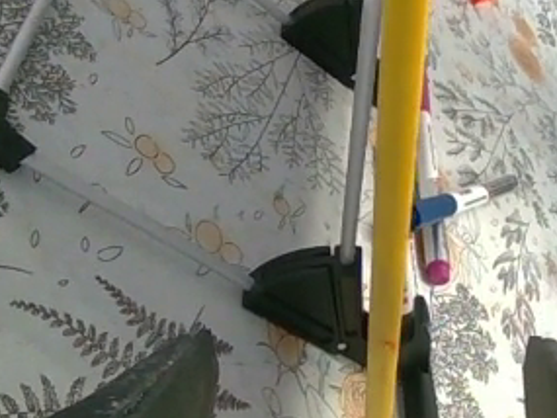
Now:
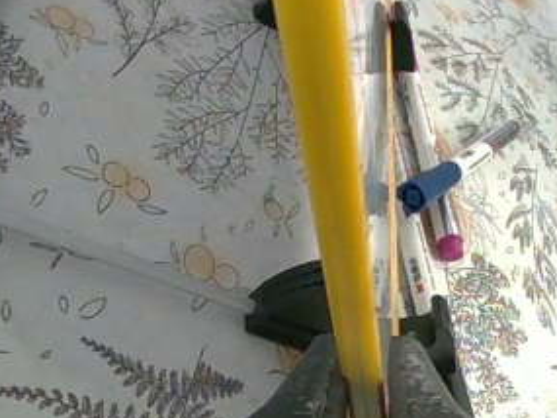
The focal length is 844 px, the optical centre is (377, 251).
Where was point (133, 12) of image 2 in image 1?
[182, 15]
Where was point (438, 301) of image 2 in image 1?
[420, 312]
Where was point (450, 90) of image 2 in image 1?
[457, 139]
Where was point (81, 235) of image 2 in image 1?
[109, 190]
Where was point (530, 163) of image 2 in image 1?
[523, 217]
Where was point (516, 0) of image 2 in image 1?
[530, 74]
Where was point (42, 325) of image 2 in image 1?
[63, 257]
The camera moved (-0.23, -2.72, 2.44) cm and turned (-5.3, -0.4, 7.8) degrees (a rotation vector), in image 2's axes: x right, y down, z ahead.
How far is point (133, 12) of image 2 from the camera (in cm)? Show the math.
Match in image 1: (182, 15)
Lens distortion: small
Corrected for the turn = (182, 15) rotated by (5.3, 0.4, -7.8) degrees = (146, -41)
Disparity in y = -41 - 12 = -53 px
Pixels from centre = -41 - 251 = -292 px
Depth = (focal length * move down - pixels from centre * move ahead) / disparity = (844 * (-2.72) - (-292) * 2.44) / (-53) = (-2295.68 - (-712.48)) / (-53) = -1583.2 / (-53) = 29.9 cm
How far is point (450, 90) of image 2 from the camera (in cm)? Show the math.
Match in image 1: (457, 139)
Lens distortion: small
Corrected for the turn = (457, 139) rotated by (5.3, 0.4, -7.8) degrees = (443, 48)
Disparity in y = 48 - 90 = -42 px
Pixels from centre = 48 - 251 = -203 px
Depth = (focal length * move down - pixels from centre * move ahead) / disparity = (844 * (-2.72) - (-203) * 2.44) / (-42) = (-2295.68 - (-495.32)) / (-42) = -1800.36 / (-42) = 42.9 cm
